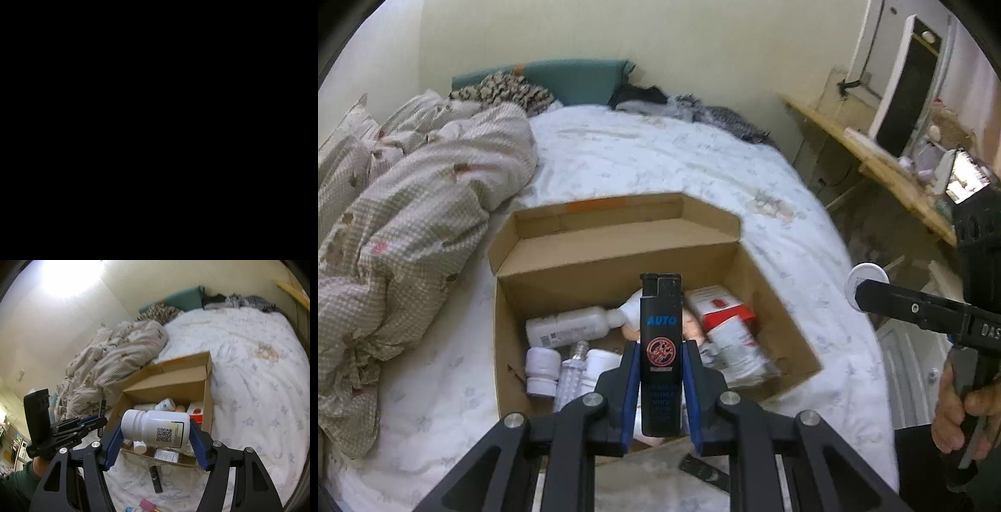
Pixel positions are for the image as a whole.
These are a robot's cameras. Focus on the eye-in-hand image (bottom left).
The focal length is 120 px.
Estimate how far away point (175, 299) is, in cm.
88.7
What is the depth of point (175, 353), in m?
0.556
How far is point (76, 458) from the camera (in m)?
0.059
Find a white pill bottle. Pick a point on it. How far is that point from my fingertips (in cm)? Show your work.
Where the fingertips would meet: pixel (156, 421), depth ~ 12.9 cm
White pill bottle: pixel (155, 427), depth ~ 9.6 cm
Ahead = object depth - fingertip depth = 9.6 - 12.9 = -3.3 cm
Right of the fingertips ~ -0.1 cm
Down from the fingertips ~ -0.4 cm
Straight-line distance = sqrt(ahead**2 + right**2 + down**2) = sqrt((-3.3)**2 + (-0.1)**2 + (-0.4)**2) = 3.3 cm
